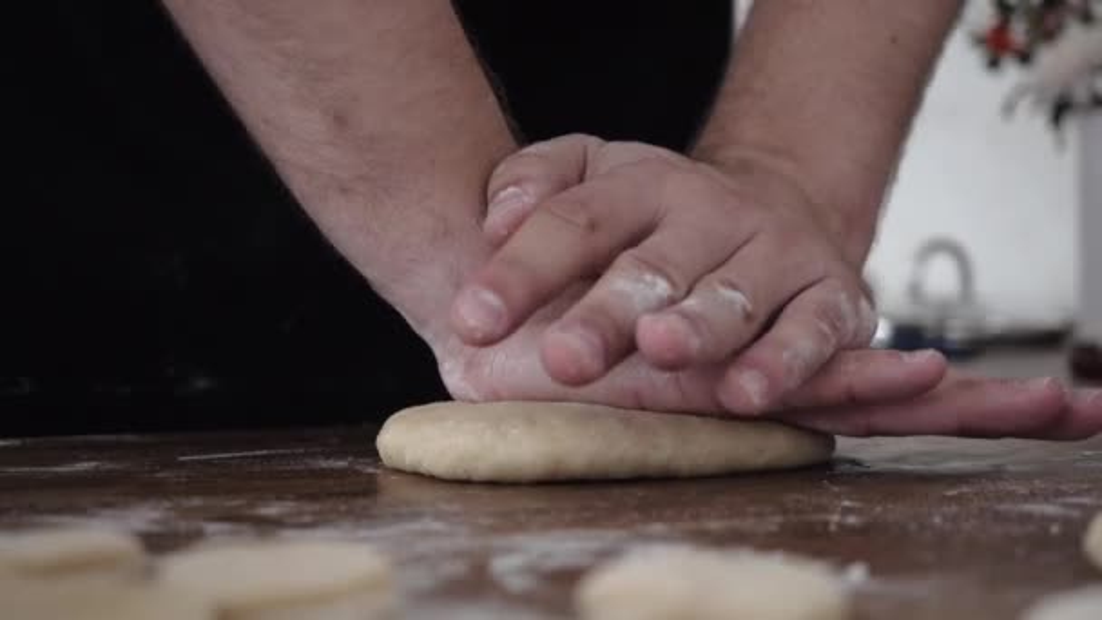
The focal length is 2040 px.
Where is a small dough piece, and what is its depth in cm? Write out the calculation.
Pixel: (582, 443)
Endpoints: (376, 439), (832, 446)
Size in pixels = sqrt((832 - 376)**2 + (446 - 439)**2) = 456 px
True size ~ 13.0 cm
Depth = focal length * true size / size in pixels = 2040 * 13.0 / 456 = 58.2 cm
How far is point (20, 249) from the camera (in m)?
0.74
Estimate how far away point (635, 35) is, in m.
0.84
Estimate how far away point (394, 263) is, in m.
0.63
